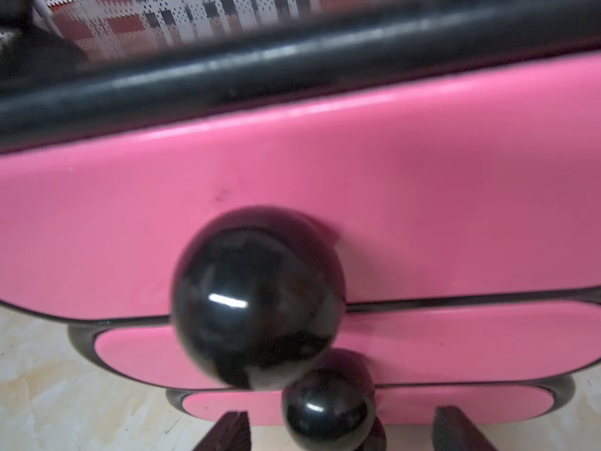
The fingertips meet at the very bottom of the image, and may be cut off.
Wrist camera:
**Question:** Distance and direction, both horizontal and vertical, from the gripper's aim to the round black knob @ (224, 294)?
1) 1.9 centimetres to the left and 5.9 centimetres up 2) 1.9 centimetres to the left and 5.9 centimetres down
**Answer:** 1)

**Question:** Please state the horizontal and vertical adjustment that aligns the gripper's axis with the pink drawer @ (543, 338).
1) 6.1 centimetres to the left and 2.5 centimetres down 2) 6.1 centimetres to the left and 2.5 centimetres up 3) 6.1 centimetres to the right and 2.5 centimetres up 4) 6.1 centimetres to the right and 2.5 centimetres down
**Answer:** 3)

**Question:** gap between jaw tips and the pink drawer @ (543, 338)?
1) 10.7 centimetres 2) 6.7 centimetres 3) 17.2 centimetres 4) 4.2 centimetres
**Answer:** 2)

